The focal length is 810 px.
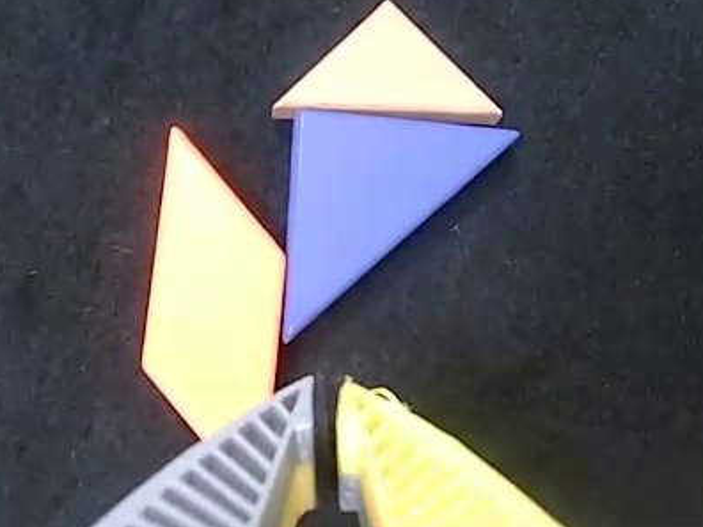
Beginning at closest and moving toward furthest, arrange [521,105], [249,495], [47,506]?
[249,495], [47,506], [521,105]

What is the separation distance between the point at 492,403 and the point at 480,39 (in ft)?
0.263

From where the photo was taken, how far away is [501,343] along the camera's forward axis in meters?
0.170

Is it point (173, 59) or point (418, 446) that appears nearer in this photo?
point (418, 446)

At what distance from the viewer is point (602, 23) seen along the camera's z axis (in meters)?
0.185

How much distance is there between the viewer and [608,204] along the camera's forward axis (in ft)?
0.584

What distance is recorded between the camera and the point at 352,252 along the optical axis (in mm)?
162

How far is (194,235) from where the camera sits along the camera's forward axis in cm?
16.0

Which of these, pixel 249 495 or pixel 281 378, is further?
pixel 281 378

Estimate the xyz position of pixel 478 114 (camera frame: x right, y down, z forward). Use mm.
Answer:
(27, -31, 170)

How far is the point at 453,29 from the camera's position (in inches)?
7.08

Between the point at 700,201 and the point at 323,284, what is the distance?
0.290 feet

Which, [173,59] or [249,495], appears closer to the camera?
[249,495]

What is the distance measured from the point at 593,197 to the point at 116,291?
0.340 feet

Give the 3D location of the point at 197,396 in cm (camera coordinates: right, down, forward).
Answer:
(-3.0, 2.6, 15.8)

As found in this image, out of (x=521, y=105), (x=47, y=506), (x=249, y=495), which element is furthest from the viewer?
(x=521, y=105)

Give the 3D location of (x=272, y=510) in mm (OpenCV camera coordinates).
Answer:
(-10, 32, 106)

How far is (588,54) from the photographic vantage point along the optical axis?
18.3 centimetres

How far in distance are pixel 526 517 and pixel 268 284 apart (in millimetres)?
76

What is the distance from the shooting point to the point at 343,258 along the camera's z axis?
0.161 metres

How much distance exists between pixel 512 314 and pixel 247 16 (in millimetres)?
85

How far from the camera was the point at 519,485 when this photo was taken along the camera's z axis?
0.545ft

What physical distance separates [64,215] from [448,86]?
0.271 ft
